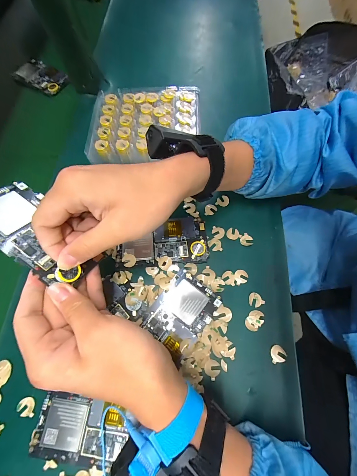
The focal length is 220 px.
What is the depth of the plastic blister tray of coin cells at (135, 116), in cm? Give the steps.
Edge pixels: (88, 133), (199, 125)
Actual size ~ 17.7 cm
Apparent size = sqrt((199 - 88)**2 + (133 - 125)**2) = 111 px
Depth = focal length * actual size / apparent size = 220 * 17.7 / 111 = 35.1 cm
